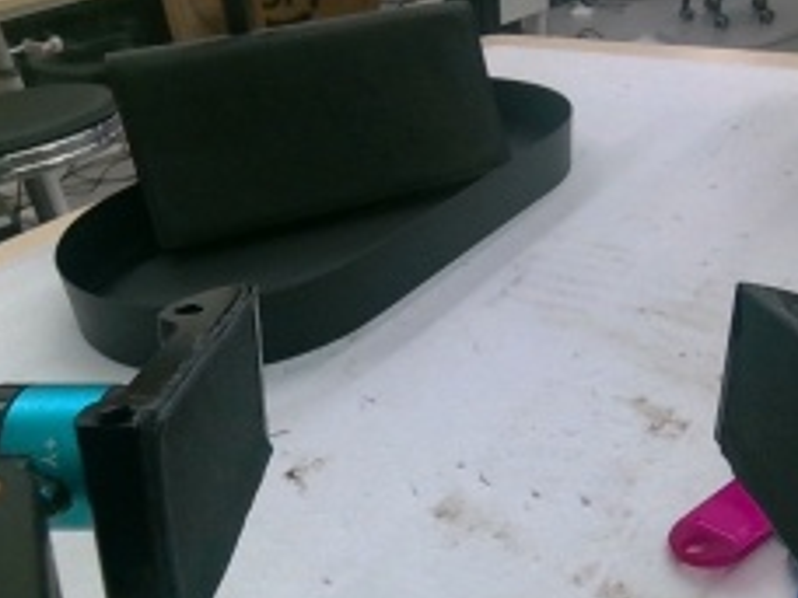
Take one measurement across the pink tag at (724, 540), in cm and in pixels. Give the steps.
True span: about 1.6 cm
Edges: (699, 508), (738, 558)
Apparent span = sqrt((738 - 699)^2 + (558 - 508)^2) = 63 px
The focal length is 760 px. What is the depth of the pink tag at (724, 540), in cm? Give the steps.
Distance from the camera = focal length * true span / apparent span = 760 * 1.6 / 63 = 19.3 cm
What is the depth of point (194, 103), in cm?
36.0
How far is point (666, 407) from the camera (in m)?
0.25
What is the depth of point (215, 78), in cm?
36.3
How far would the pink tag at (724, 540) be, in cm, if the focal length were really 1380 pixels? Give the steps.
Distance from the camera = focal length * true span / apparent span = 1380 * 1.6 / 63 = 35.0 cm
